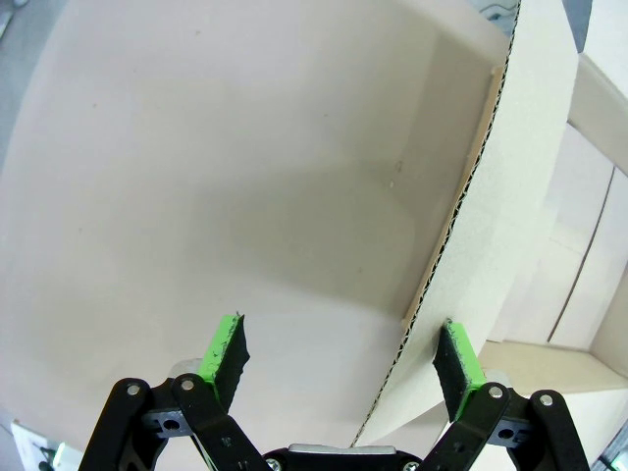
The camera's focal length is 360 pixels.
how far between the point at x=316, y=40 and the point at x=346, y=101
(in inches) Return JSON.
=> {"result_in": 2.2}
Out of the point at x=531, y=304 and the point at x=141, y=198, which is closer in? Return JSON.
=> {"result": "point at x=141, y=198"}
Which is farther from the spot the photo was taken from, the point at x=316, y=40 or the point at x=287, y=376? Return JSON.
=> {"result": "point at x=287, y=376"}
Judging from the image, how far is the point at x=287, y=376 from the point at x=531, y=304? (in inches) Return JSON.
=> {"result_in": 10.9}
